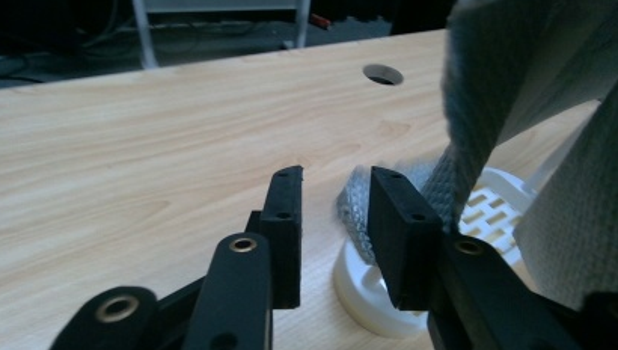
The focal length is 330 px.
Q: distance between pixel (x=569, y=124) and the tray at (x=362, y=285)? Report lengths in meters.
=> Roughly 0.357 m
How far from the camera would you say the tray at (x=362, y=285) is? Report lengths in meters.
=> Roughly 0.166 m
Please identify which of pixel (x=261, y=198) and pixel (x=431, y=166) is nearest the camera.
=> Pixel (x=261, y=198)
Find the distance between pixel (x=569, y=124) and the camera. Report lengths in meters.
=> Roughly 0.373 m
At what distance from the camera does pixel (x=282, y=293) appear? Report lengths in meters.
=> Roughly 0.079 m
